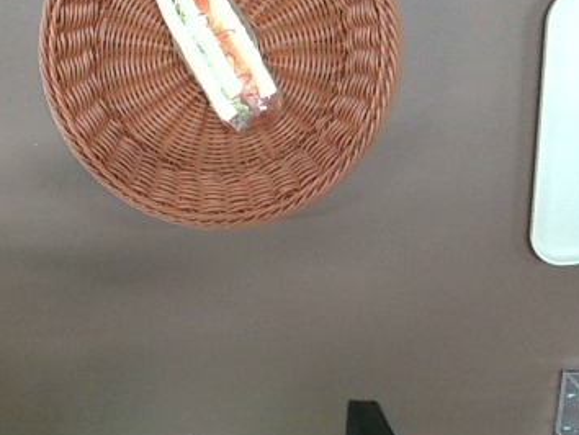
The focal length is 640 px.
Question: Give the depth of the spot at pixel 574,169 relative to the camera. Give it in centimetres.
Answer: 63.2 cm

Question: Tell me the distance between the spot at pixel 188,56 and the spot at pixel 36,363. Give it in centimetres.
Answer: 37.6 cm

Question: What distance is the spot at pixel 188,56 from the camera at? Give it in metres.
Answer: 0.482 m

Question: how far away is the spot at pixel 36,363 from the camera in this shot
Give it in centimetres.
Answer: 64.7 cm

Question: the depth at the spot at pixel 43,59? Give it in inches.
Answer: 19.5 in

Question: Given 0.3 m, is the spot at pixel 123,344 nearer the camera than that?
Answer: no

